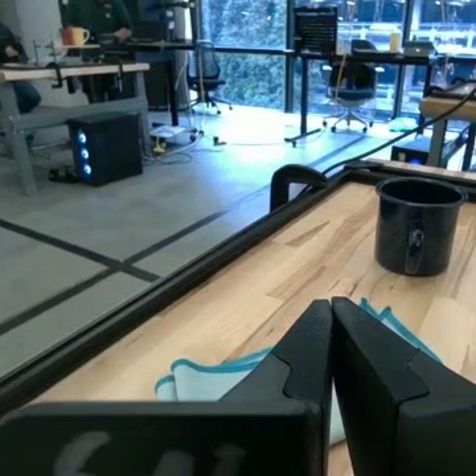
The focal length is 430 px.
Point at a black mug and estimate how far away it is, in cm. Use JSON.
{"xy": [417, 226], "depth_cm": 46.9}
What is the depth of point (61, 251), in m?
2.30
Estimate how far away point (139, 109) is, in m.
3.49
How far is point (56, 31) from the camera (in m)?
3.57
